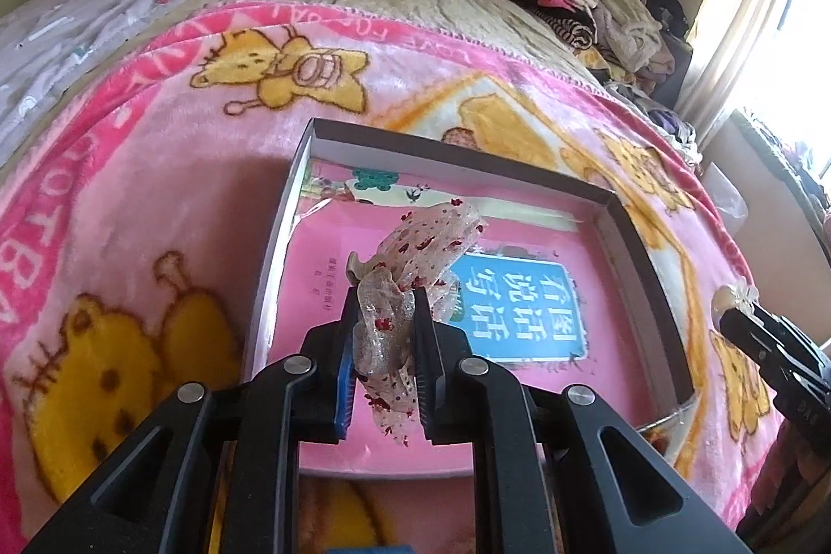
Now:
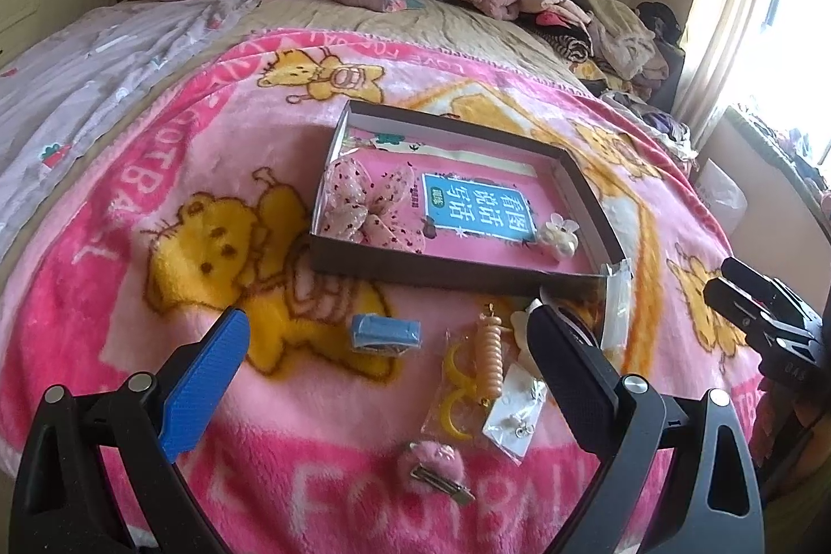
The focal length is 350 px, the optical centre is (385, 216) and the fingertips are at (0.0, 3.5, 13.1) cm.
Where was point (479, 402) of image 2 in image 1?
out of view
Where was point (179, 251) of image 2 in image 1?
[63, 407]
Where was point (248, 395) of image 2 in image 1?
out of view
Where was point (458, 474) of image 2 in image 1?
out of view
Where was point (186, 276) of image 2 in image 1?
[74, 459]
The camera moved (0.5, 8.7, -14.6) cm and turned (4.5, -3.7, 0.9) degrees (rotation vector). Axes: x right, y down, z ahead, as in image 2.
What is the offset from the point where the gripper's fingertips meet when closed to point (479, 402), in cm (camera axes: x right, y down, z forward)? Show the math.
In image 1: out of view, so can't triangulate
Depth ≈ 19.3 cm
Right of the camera ≈ 5.9 cm
Down from the camera ≈ 11.8 cm
Offset = (right, down, depth) - fingertips = (5.9, 11.8, 19.3) - (0.0, 3.5, 13.1) = (5.9, 8.3, 6.2) cm
Is that point where the fingertips would close? no
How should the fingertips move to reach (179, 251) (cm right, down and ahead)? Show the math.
In image 1: (63, 407)
Lens distortion: too large to triangulate
Depth ≈ 24.1 cm
Right of the camera ≈ -16.4 cm
Down from the camera ≈ 2.7 cm
Offset = (right, down, depth) - fingertips = (-16.4, 2.7, 24.1) - (0.0, 3.5, 13.1) = (-16.4, -0.8, 11.0) cm
Is that point where the fingertips would close? no
